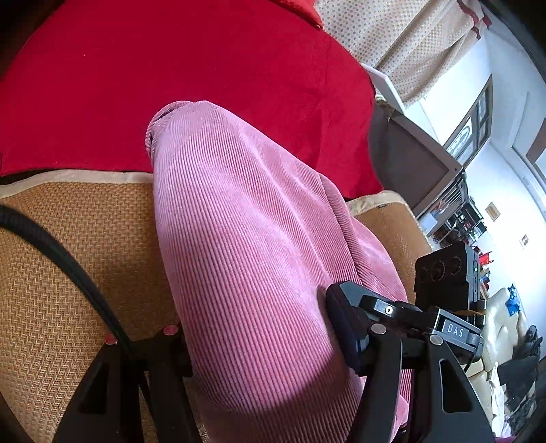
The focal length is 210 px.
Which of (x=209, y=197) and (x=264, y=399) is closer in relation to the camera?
(x=264, y=399)

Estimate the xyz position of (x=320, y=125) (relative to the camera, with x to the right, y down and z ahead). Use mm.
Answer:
(142, -303, 524)

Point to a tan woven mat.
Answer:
(68, 239)

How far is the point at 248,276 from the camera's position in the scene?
8.1 centimetres

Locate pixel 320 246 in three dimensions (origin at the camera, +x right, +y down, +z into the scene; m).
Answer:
(0.036, 0.009, 0.147)

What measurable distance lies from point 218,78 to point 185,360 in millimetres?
464

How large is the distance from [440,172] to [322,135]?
69.3 centimetres

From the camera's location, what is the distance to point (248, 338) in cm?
7.0

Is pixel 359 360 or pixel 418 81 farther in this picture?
pixel 418 81

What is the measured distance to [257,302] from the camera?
3.04 inches

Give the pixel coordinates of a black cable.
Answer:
[68,262]

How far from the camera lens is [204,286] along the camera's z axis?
0.252ft

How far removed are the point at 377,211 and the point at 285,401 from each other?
30.75 inches

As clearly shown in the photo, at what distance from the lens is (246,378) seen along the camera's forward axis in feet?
0.208

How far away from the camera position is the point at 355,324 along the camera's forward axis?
0.082 m

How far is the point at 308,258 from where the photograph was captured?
0.413ft

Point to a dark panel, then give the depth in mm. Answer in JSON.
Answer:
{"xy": [410, 164], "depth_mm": 843}

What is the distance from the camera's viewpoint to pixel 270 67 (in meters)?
0.376

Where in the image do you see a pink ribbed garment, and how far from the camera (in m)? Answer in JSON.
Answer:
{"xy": [246, 239], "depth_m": 0.090}

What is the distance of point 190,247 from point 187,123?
0.093 meters

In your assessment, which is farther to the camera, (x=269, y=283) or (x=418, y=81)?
(x=418, y=81)

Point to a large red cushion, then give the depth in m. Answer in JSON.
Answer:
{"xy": [171, 68], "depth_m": 0.277}
